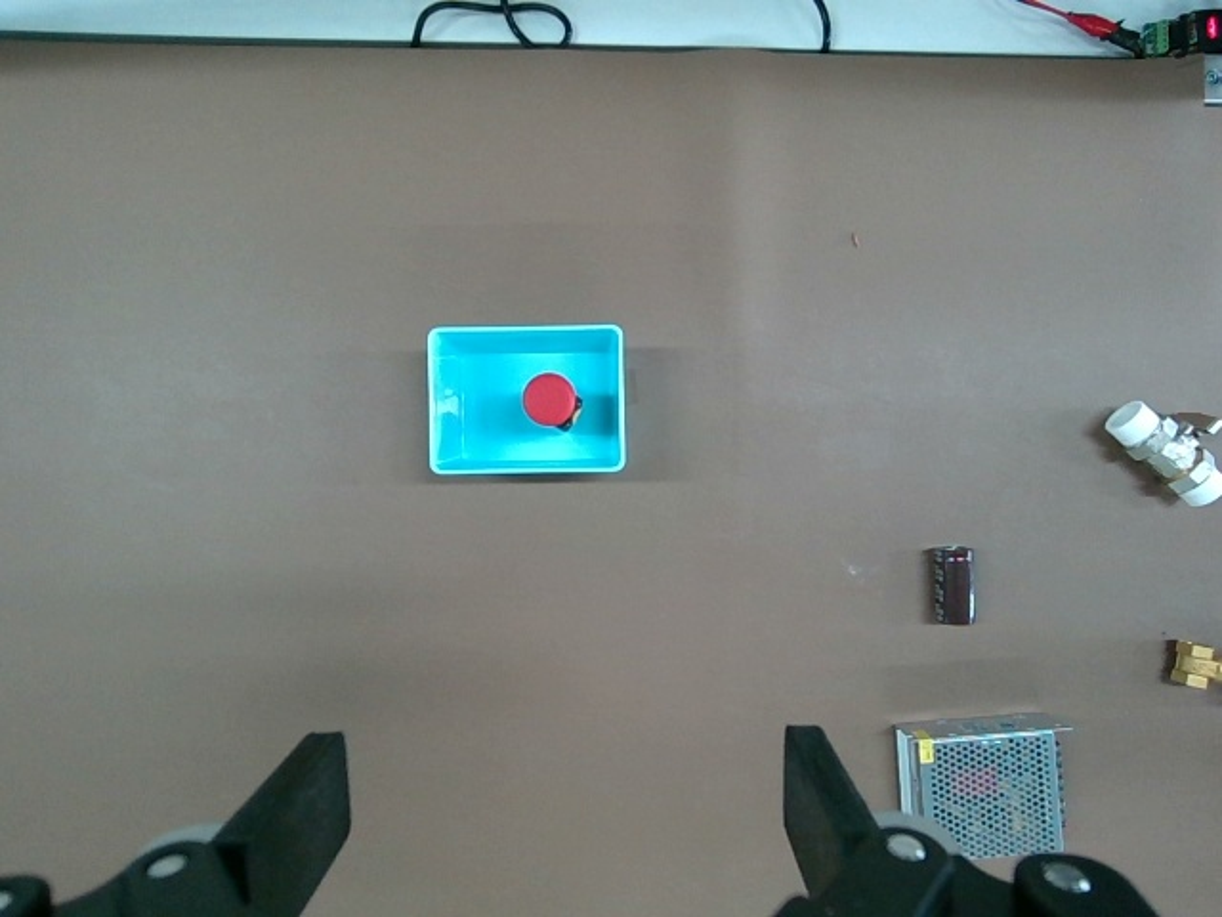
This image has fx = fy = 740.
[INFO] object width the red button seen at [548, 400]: 0.039 m.
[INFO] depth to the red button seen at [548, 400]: 0.544 m.
